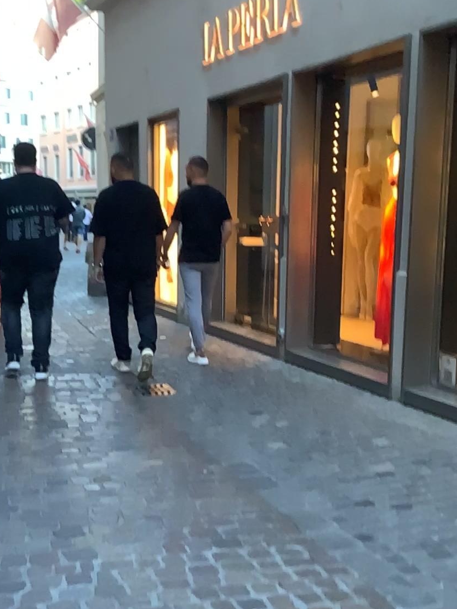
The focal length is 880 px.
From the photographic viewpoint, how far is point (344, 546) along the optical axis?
337cm

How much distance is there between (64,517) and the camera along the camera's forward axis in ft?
11.7

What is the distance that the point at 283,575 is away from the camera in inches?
121

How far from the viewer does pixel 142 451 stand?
4.55 meters

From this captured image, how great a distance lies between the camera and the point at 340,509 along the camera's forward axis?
380 centimetres

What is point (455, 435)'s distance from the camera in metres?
4.66

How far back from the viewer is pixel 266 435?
487 cm

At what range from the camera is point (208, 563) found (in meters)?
3.17

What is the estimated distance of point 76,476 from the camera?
412 centimetres
